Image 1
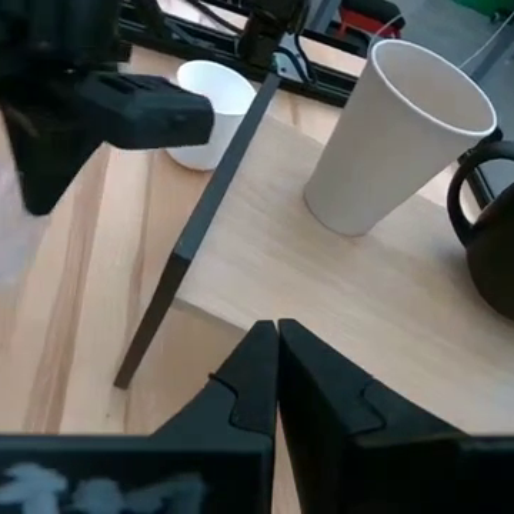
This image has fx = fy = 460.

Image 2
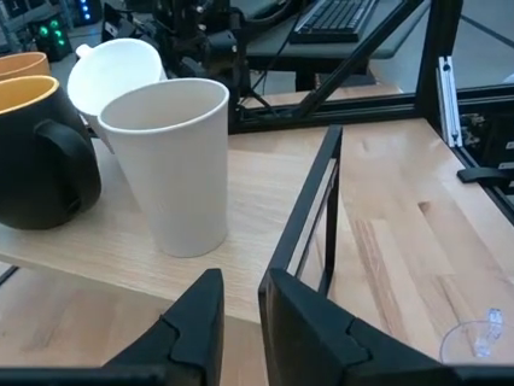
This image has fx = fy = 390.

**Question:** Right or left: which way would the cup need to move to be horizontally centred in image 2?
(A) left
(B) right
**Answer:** B

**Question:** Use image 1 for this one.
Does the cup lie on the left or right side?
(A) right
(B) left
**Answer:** A

